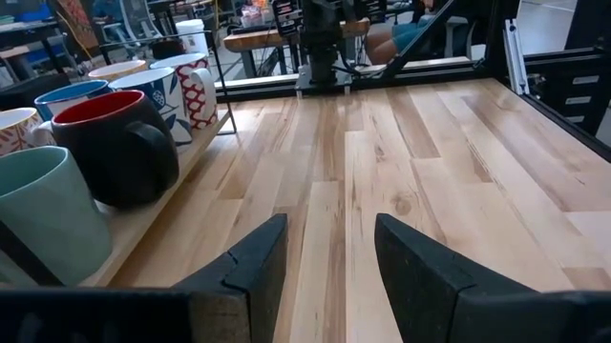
**Determine the axial distance between the fingertips and the black mug at <111, 129>. I need it in mm. Use a full sentence.**
The black mug at <111, 129> lies ahead of the gripper tips, along the gripper axis, by 176 mm.

**Figure out whether the blue mug at <69, 95> lies left or right of the hand. Use a full sentence.**
From the hand's current position, the blue mug at <69, 95> is to the left.

**How far does the TCP still need to travel forward to reach the level of the blue mug at <69, 95> in mm? Use a full sentence.**
Measured along the approach axis, the fingertips are short of the blue mug at <69, 95> by 271 mm.

**is the gripper right of the black mug at <111, 129>**
yes

**need to line the fingers up with the teal mug at <53, 228>, which way, left or right? Use a full sentence.**
The teal mug at <53, 228> is positioned to the gripper's left.

